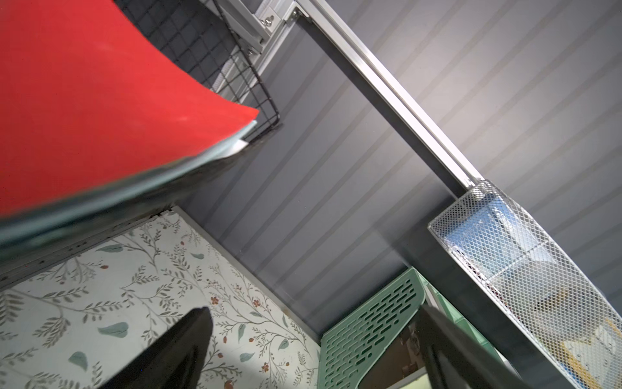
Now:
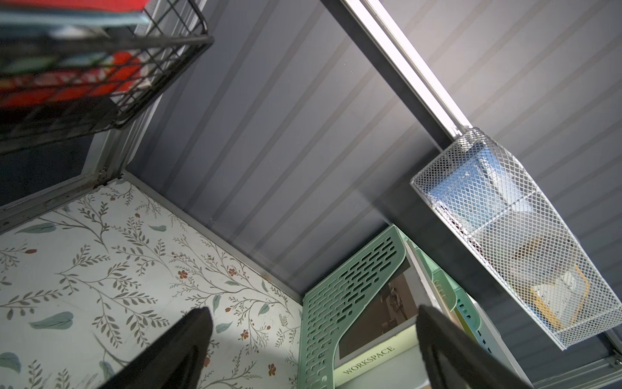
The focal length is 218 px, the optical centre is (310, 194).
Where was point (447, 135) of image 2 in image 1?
[461, 186]
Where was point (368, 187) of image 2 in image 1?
[388, 229]
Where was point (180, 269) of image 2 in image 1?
[212, 295]
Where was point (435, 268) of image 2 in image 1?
[458, 317]
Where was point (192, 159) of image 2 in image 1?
[231, 197]
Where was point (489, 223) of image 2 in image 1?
[506, 270]
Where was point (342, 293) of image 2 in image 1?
[361, 335]
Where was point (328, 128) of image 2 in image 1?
[351, 175]
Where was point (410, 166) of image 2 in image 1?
[427, 212]
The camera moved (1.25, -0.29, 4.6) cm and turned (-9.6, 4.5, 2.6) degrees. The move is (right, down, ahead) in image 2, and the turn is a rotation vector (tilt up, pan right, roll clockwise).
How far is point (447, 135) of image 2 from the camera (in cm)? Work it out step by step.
Match in image 1: (461, 186)
Lens distortion: small
Without the rotation = (461, 186) rotated by (9.6, -4.5, -2.6) degrees = (439, 144)
Shift in y = 144 - 135 = 9 px, too small to triangulate
Estimated depth ≈ 37.4 cm
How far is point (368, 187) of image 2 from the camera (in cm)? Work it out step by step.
Match in image 1: (388, 229)
Lens distortion: small
Without the rotation = (388, 229) rotated by (9.6, -4.5, -2.6) degrees = (369, 189)
Shift in y = 189 - 187 = 2 px, too small to triangulate
Estimated depth ≈ 42.4 cm
